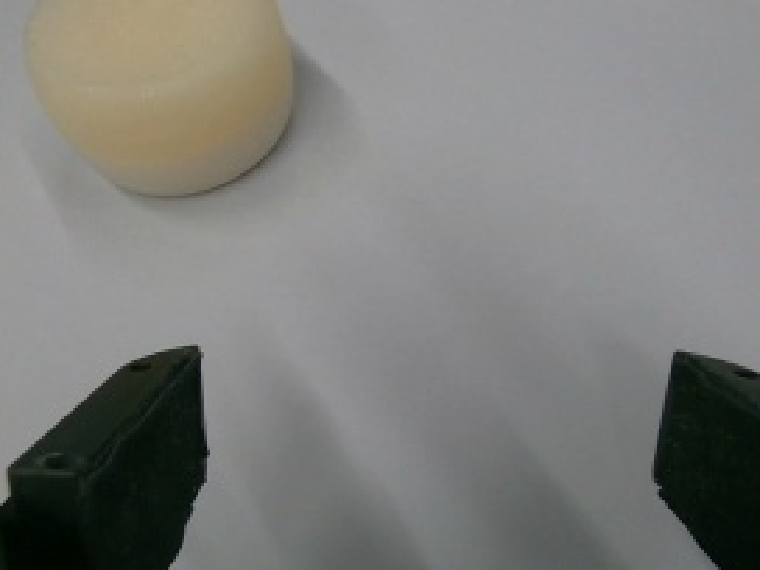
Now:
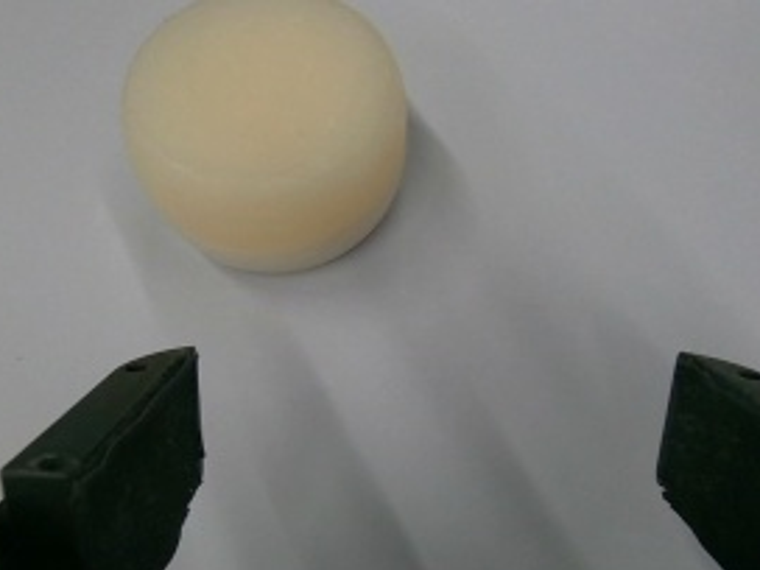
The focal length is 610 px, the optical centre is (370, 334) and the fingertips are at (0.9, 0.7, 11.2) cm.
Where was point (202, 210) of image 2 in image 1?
[100, 125]
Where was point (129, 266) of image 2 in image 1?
[52, 210]
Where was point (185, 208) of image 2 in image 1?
[85, 125]
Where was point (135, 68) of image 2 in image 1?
[38, 14]
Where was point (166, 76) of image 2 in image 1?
[64, 15]
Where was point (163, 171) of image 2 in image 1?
[61, 91]
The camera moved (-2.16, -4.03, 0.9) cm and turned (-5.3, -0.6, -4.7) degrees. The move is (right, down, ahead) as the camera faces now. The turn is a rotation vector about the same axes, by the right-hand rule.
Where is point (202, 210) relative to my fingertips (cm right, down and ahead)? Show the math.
Same point in image 1: (100, 125)
Lens distortion: small
Without the rotation = (100, 125) rotated by (5.3, 0.6, 4.7) degrees = (118, 39)
Parallax in y = 39 - 210 = -171 px
Pixels from centre = 39 - 334 = -295 px
Depth = (focal length · move down - pixels from centre · move ahead) / parallax = (610 · (-4.03) - (-295) · 0.9) / (-171) = (-2458.3 - (-265.5)) / (-171) = -2192.8 / (-171) = 12.8 cm
Right of the camera = (x - centre x) · depth / focal length = (202 - 370) · 12.8 / 610 = -3.5 cm
Down from the camera = (y - centre y) · depth / focal length = (210 - 334) · 12.8 / 610 = -2.6 cm
From the fingertips = (right, down, depth) - fingertips = (-3.5, -2.6, 12.8) - (0.9, 0.7, 11.2) = (-4.4, -3.3, 1.6) cm
Would closing now pinch that exact spot? no
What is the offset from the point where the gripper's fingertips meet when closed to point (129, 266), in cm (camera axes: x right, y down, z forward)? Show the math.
Same point in image 1: (52, 210)
Lens distortion: small
Without the rotation = (52, 210) rotated by (5.3, 0.6, 4.7) degrees = (66, 125)
Parallax in y = 125 - 266 = -141 px
Pixels from centre = 125 - 334 = -209 px
Depth = (focal length · move down - pixels from centre · move ahead) / parallax = (610 · (-4.03) - (-209) · 0.9) / (-141) = (-2458.3 - (-188.1)) / (-141) = -2270.2 / (-141) = 16.1 cm
Right of the camera = (x - centre x) · depth / focal length = (129 - 370) · 16.1 / 610 = -6.4 cm
Down from the camera = (y - centre y) · depth / focal length = (266 - 334) · 16.1 / 610 = -1.8 cm
From the fingertips = (right, down, depth) - fingertips = (-6.4, -1.8, 16.1) - (0.9, 0.7, 11.2) = (-7.3, -2.5, 4.9) cm
Would closing now pinch that exact spot? no
